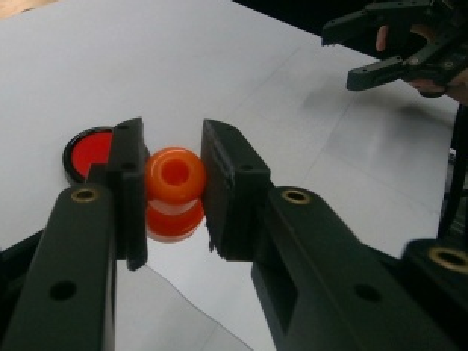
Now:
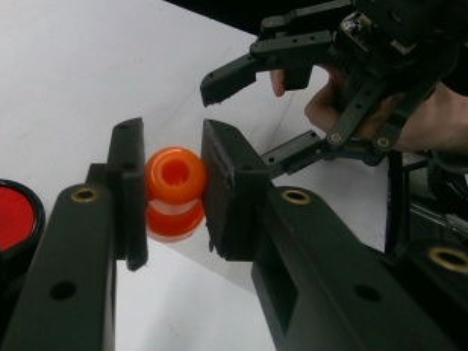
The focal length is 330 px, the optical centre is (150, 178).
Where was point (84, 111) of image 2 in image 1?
[174, 87]
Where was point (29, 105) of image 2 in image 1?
[130, 79]
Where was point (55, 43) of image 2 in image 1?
[148, 33]
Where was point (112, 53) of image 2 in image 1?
[196, 45]
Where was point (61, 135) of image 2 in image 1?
[157, 103]
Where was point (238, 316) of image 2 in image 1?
hidden
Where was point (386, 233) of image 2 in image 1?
[442, 211]
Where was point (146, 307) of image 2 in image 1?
hidden
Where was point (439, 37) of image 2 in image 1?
out of view
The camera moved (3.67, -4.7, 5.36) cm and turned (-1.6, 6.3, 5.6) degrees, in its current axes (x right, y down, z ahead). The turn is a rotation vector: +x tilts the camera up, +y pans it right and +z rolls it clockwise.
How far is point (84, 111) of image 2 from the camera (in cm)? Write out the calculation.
Same point in image 1: (174, 87)
Lens distortion: small
Without the rotation = (174, 87) rotated by (1.6, -6.3, -5.6) degrees = (128, 77)
Shift in x = 128 − 84 = 44 px
Pixels from centre = 128 − 150 = -22 px
Depth = (focal length × move right − pixels from centre × move ahead) / shift = (330 × 3.67 − (-22) × 5.36) / 44 = (1211.1 − (-117.92)) / 44 = 1329.02 / 44 = 30.2 cm
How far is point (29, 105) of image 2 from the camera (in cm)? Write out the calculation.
Same point in image 1: (130, 79)
Lens distortion: small
Without the rotation = (130, 79) rotated by (1.6, -6.3, -5.6) degrees = (83, 72)
Shift in x = 83 − 29 = 54 px
Pixels from centre = 83 − 150 = -67 px
Depth = (focal length × move right − pixels from centre × move ahead) / shift = (330 × 3.67 − (-67) × 5.36) / 54 = (1211.1 − (-359.12)) / 54 = 1570.22 / 54 = 29.1 cm
